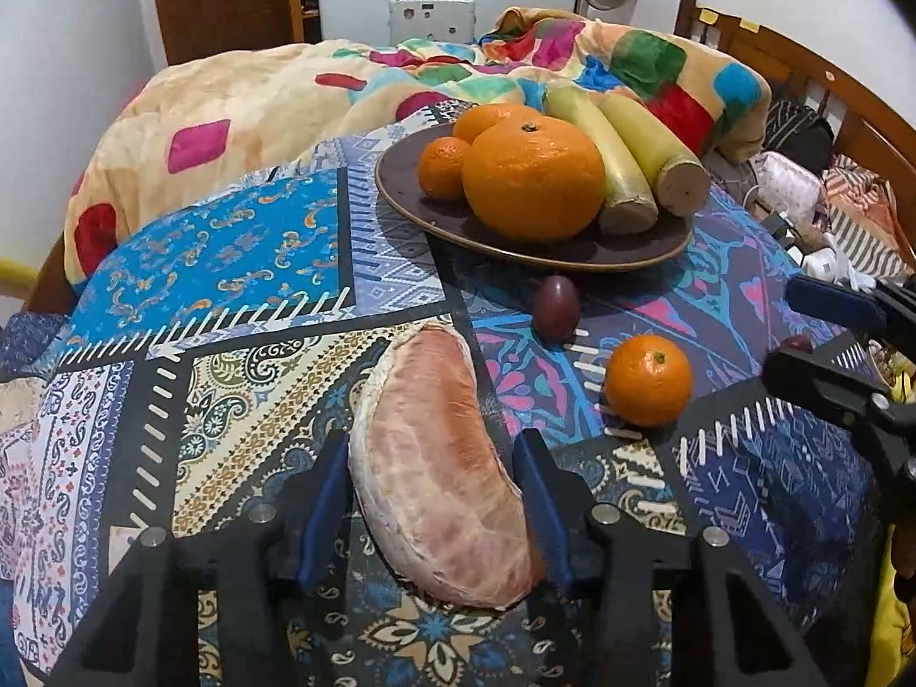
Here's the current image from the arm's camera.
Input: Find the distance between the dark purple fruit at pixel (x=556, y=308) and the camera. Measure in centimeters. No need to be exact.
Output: 15 centimeters.
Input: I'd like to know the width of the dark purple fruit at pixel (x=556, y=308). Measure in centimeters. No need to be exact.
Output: 2 centimeters.
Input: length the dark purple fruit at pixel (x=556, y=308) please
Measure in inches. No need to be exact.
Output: 1 inch.
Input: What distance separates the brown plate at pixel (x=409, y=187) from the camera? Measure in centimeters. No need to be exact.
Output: 21 centimeters.
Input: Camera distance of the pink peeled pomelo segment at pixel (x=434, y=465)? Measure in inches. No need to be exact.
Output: 4 inches.
